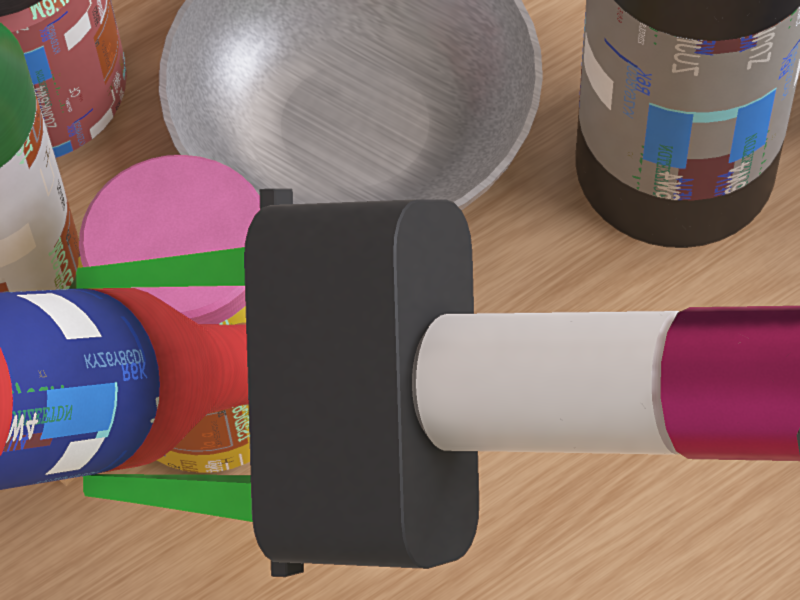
Prompt: need distance the bowl near 354,94 to the bottle near 106,380
Measure in cm. Digits only.
Response: 35.3

Prompt: Tell me the distance from the viewpoint to the bowl near 354,94. Measure in cm. Digits only.
Response: 104.6

Prompt: Estimate depth: pixel 192,63. Measure in cm. Digits only.
Response: 102.7

Prompt: Work out how far pixel 374,137 is from pixel 192,63. Measure in cm. Digits only.
Response: 8.6

Prompt: Estimate the distance between the camera and the bottle near 106,380. Measure in cm. Digits only.
Response: 72.0

